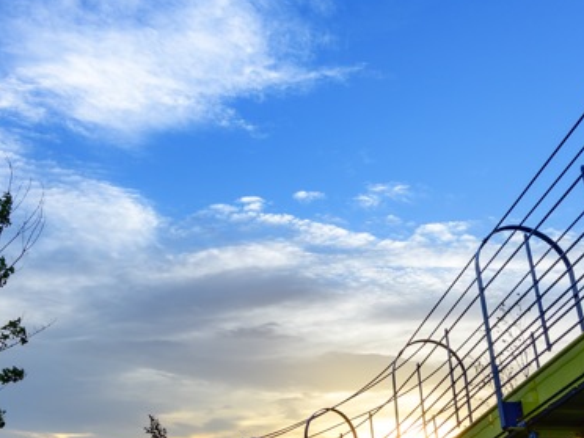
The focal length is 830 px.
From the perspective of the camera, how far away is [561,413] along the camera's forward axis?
8.21 m

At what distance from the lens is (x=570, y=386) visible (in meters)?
7.38

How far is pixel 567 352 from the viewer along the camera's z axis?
295 inches

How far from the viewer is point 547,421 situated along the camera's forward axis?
8455 mm
